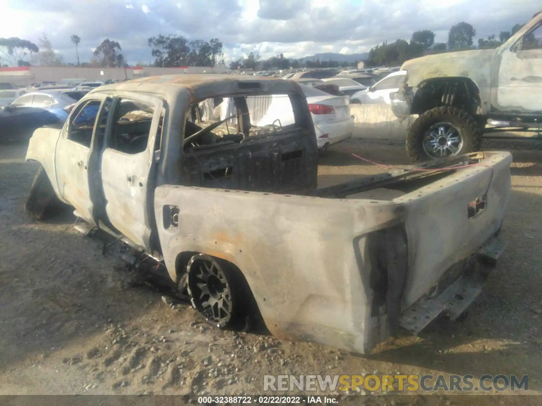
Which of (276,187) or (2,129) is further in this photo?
(2,129)

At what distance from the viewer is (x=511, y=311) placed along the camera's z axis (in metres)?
3.41

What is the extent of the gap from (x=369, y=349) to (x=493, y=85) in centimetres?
598

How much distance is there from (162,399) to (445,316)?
1.82m

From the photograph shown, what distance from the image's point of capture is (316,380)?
2729 mm

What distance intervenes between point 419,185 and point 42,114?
11.9 m

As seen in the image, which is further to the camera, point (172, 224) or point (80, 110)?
point (80, 110)

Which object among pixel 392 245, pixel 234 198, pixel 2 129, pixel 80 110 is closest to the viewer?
pixel 392 245

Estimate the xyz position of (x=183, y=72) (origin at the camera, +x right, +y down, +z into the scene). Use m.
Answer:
(-7.77, -11.63, 40.12)

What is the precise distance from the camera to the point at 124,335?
10.8 feet

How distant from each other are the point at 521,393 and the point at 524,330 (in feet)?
2.36

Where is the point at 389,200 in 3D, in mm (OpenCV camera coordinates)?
(627, -13, 2396)

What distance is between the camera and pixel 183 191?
300 cm

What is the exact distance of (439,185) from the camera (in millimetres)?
2678

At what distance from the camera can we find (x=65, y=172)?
484 centimetres

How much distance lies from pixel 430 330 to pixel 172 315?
1930 mm

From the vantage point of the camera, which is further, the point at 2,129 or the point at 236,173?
the point at 2,129

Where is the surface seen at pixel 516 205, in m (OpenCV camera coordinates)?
(3.15, 0.03, 5.79)

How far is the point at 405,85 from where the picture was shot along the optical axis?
7.70m

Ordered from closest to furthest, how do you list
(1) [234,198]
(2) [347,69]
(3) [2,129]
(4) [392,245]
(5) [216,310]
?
(4) [392,245] → (1) [234,198] → (5) [216,310] → (3) [2,129] → (2) [347,69]

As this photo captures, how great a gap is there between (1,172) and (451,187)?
28.9 feet

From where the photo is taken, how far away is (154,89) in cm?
365

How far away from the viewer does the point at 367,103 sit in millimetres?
14586
